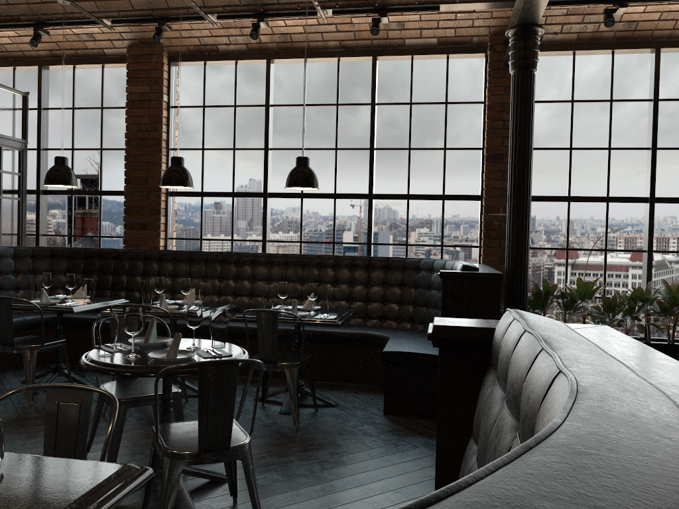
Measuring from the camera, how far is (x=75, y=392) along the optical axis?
1.97 m

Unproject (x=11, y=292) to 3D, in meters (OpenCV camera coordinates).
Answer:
(-3.50, 0.41, 6.28)

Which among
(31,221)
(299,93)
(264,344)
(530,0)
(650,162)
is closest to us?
(264,344)

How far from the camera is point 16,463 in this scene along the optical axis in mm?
1533

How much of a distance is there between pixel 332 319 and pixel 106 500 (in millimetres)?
3167

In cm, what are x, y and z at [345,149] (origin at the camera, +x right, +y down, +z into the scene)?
(7, -120, 670)

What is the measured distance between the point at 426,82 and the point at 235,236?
9.21 ft

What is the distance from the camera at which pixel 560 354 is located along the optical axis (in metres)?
0.85

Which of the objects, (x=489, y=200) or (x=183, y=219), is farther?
(x=183, y=219)

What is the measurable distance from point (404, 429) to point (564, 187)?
135 inches

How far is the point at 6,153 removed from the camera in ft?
22.8

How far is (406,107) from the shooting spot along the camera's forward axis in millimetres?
6585

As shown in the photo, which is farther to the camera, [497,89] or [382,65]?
[382,65]

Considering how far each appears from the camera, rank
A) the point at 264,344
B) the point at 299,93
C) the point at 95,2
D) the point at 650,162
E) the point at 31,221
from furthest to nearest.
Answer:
the point at 31,221 → the point at 299,93 → the point at 650,162 → the point at 95,2 → the point at 264,344

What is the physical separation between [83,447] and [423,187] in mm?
5151

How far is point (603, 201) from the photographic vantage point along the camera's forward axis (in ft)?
20.4

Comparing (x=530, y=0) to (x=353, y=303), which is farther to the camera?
(x=353, y=303)

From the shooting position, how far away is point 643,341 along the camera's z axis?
5.70 metres

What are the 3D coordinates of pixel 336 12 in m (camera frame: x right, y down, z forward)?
(-0.03, -2.24, 5.44)

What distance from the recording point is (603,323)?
5600 mm

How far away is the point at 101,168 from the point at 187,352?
499 centimetres

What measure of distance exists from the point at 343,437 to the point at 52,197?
17.3 ft

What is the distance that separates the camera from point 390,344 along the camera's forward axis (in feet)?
16.1
